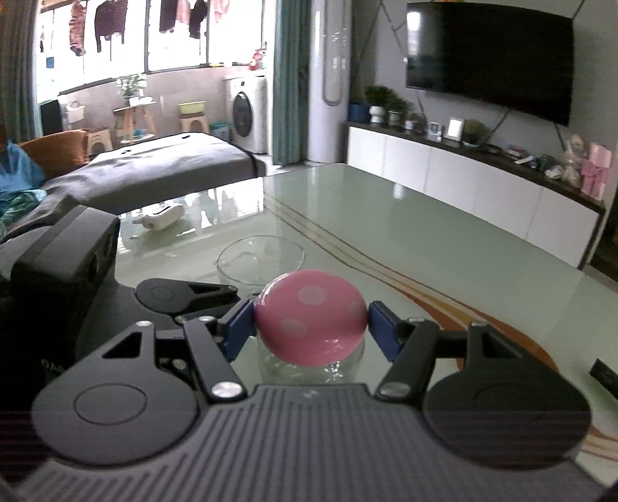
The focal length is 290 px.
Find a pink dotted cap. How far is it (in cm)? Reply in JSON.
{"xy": [309, 314], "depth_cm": 12.1}
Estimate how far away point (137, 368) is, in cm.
5.7
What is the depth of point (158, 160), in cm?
103.1
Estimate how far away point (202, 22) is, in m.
2.372
